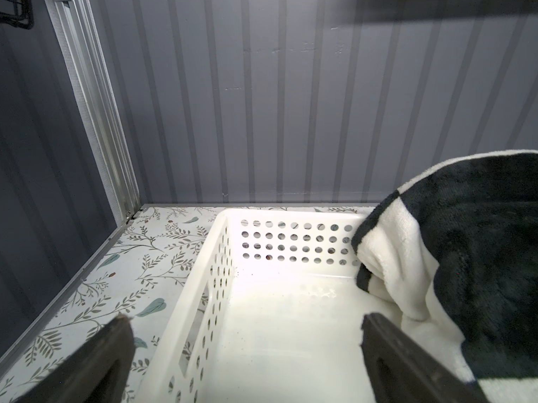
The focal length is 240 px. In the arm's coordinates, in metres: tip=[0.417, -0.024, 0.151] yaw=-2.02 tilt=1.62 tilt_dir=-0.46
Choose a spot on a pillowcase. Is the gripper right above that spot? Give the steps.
Pillowcase: pixel (492, 253)
Going straight down, the gripper lands: below the image
Gap right in the image ≈ 0.156 m
Gap up in the image ≈ 0.054 m
Image right, in the arm's axes = (cos(yaw), sin(yaw)) = (cos(-2.02), sin(-2.02)) = (-0.434, -0.901)
Image up, in the arm's axes = (-sin(yaw), cos(yaw)) = (0.901, -0.434)
Move = gap right * image right + gap up * image up = 0.156 * (-0.434, -0.901) + 0.054 * (0.901, -0.434) = (-0.019, -0.164) m
Target = tip + move = (0.417, -0.024) + (-0.019, -0.164) = (0.398, -0.188) m
Distance to move = sqrt((-0.019)^2 + (-0.164)^2) = 0.165 m
Lined up (within 0.02 m)? 0.165 >= 0.02, so no
